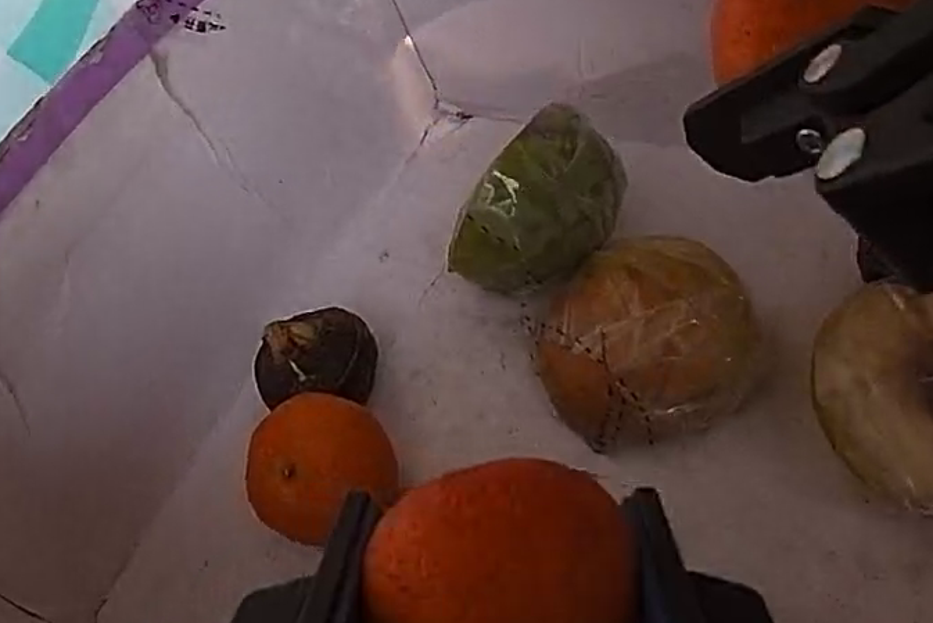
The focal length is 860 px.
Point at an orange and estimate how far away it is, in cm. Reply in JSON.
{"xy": [319, 450], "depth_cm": 21.2}
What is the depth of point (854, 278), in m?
0.237
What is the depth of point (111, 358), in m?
0.234
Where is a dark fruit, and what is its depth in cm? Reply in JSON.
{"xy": [327, 350], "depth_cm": 24.6}
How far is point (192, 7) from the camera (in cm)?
23.8
